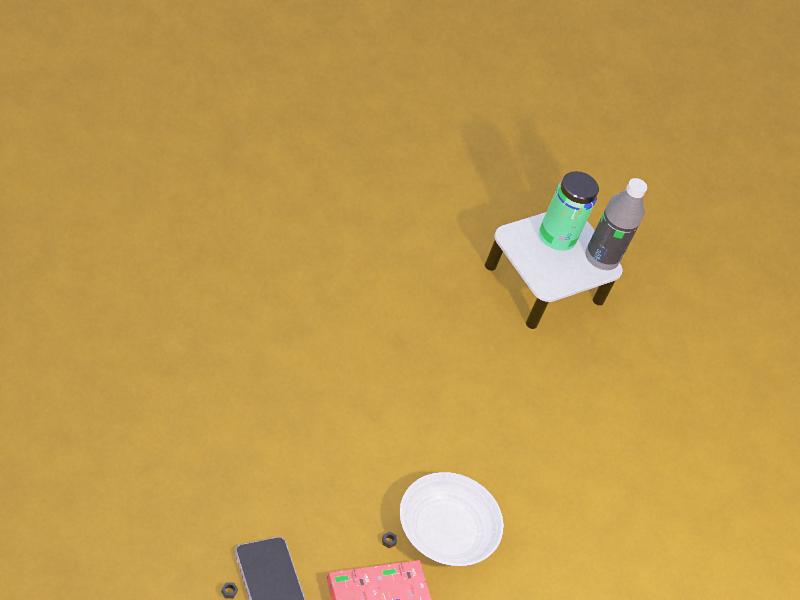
Estimate the distance between the camera and the bottle at (617, 226).
Answer: 7.6 feet
Looking at this photo, what's the depth of the bowl at (451, 519)?
Answer: 7.0 feet
Need depth of the jar at (569, 210) from the camera.
Answer: 7.6 feet
Depth to the spot at (712, 17), please.
Answer: 10.0 feet
How far is the bottle at (617, 226) away from the spot at (86, 328)?
Answer: 2.8 feet
